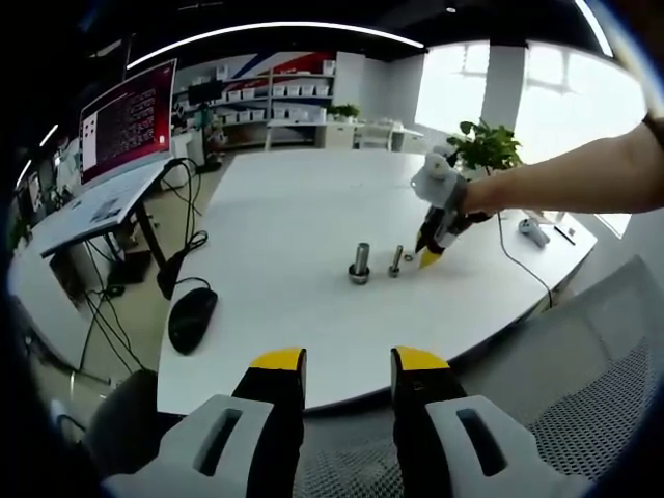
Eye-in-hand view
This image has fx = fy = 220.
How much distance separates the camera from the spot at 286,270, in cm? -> 37.2 centimetres
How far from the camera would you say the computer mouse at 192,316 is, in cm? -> 24.7 centimetres
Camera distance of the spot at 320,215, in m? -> 0.529 metres
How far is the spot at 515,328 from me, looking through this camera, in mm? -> 304 millimetres
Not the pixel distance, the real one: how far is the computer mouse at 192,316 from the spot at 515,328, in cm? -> 54.6 centimetres
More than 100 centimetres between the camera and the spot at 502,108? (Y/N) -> Y
